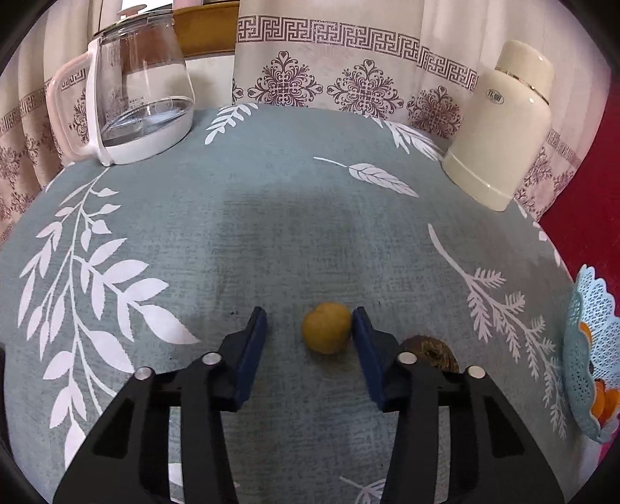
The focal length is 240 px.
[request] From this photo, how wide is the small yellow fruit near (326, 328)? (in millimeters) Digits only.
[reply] 24
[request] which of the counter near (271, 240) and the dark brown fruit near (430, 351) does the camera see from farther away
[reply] counter
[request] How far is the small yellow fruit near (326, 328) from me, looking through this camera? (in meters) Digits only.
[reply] 0.108
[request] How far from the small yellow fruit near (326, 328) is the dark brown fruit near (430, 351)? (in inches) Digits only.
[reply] 2.2
